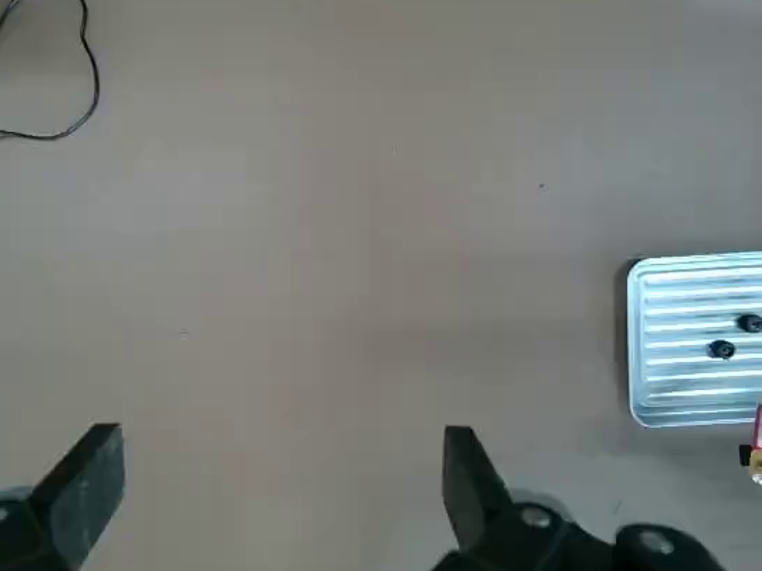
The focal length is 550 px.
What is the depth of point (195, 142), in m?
0.632
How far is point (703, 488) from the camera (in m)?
0.648
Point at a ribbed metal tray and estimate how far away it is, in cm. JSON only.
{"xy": [688, 302], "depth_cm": 63.1}
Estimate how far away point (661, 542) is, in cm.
8.7
